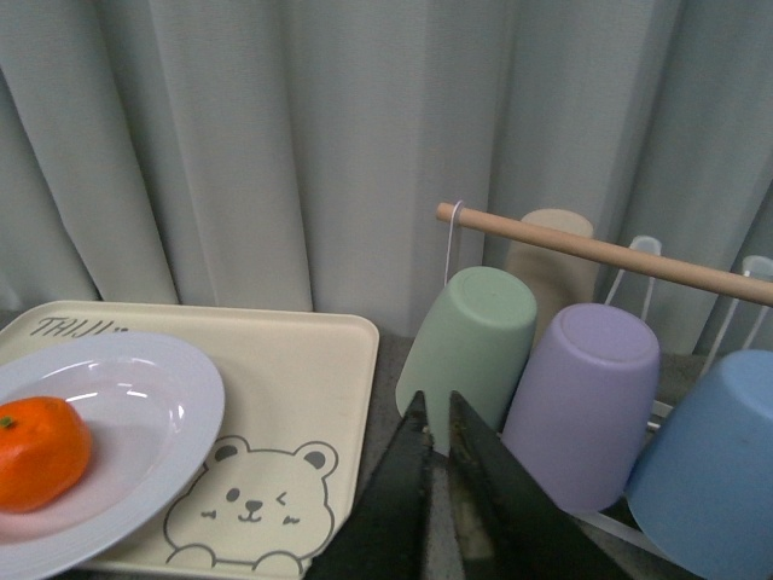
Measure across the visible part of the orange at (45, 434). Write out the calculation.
Physical span ≈ 7.0 cm
Opposite edges: (45, 396), (45, 503)
Apparent span = 503 - 396 = 107 px
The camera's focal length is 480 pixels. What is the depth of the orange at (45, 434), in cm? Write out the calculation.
Depth = focal length * physical span / apparent span = 480 * 7.0 / 107 = 31.4 cm
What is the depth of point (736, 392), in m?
0.214
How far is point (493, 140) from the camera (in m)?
0.414
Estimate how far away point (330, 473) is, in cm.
35.5
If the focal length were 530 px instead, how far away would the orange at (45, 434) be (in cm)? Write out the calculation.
Depth = focal length * physical span / apparent span = 530 * 7.0 / 107 = 34.7 cm
